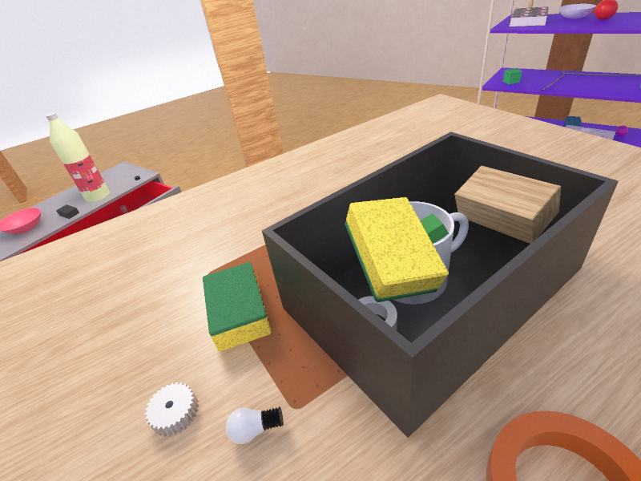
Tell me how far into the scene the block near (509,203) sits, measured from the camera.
39.1 cm
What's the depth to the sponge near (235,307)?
41.9 cm
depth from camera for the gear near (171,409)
35.3 cm
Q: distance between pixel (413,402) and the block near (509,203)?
23.0 cm
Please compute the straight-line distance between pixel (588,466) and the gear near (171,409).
35.4 cm
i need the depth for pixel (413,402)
28.8 cm
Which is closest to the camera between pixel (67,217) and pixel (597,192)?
pixel (597,192)
